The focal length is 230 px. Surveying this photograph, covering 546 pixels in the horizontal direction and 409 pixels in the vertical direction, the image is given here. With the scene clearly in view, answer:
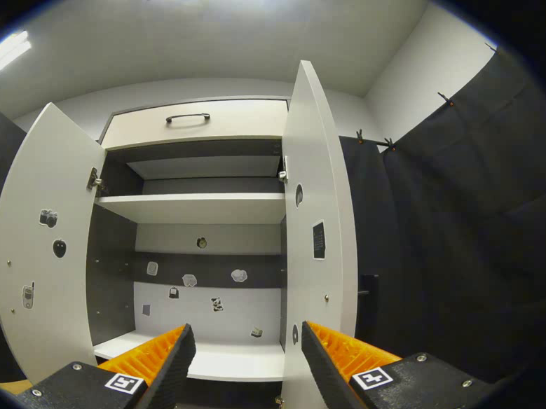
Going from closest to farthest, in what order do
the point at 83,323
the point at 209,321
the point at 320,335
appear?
the point at 320,335
the point at 83,323
the point at 209,321

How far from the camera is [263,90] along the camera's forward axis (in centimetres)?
200.4

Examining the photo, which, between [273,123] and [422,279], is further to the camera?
[422,279]

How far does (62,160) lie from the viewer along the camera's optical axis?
309 millimetres

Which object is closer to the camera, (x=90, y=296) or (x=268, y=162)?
(x=90, y=296)

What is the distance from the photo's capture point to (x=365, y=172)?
1.175 meters

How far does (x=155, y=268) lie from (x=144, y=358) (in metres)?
0.711

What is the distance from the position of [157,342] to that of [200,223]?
0.665 meters

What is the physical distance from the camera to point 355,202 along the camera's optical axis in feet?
3.593

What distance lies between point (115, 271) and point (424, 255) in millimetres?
1242

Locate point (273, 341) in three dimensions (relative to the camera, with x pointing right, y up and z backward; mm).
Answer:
(19, -540, -649)

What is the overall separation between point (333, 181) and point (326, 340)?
0.512 feet

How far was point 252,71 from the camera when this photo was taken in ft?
6.399

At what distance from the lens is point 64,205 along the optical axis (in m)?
0.323

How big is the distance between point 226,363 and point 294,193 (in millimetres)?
502

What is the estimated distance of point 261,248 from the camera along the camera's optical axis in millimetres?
775

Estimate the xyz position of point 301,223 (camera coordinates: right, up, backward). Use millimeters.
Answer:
(44, -32, -340)

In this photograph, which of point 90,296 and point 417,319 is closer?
point 90,296

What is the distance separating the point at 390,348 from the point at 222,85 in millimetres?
2719

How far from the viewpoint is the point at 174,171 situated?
0.709 metres

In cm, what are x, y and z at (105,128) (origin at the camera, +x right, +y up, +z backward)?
(-49.8, 28.5, -51.0)

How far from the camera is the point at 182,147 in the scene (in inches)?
21.26

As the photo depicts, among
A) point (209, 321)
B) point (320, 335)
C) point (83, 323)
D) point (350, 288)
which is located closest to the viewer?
point (320, 335)
